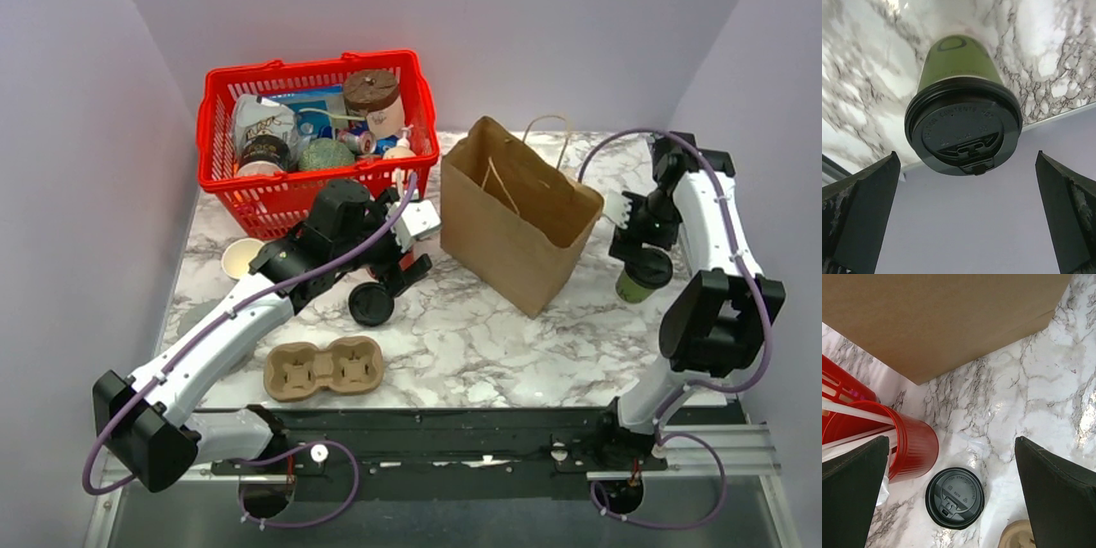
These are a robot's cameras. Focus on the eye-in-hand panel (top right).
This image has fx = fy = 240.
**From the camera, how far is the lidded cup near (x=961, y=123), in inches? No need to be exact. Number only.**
7

